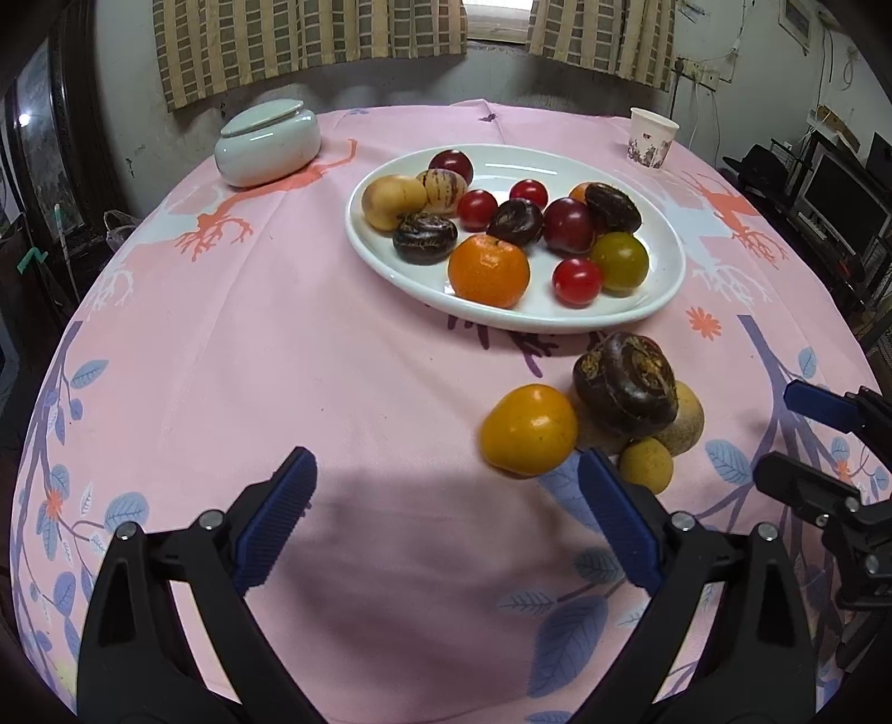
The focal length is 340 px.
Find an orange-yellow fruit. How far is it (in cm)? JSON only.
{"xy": [530, 429], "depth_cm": 12.6}
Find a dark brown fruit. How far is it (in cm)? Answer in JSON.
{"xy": [628, 385], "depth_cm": 11.4}
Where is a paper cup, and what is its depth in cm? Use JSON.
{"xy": [653, 140], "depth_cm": 32.6}
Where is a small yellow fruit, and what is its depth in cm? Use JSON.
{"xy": [647, 465], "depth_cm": 12.7}
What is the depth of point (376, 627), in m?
0.104
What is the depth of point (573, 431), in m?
0.128
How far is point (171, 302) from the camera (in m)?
0.204
